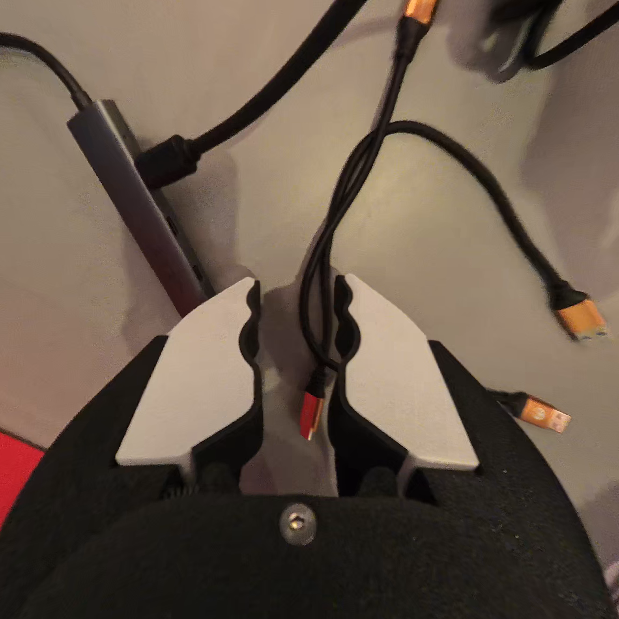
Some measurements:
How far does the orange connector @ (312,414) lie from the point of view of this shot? 17.2 cm.
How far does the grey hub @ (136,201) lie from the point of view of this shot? 11.8 cm.
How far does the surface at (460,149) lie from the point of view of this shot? 13.4 cm.
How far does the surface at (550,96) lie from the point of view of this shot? 13.3 cm.
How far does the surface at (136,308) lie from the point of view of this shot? 15.1 cm.
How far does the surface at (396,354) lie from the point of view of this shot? 8.9 cm.
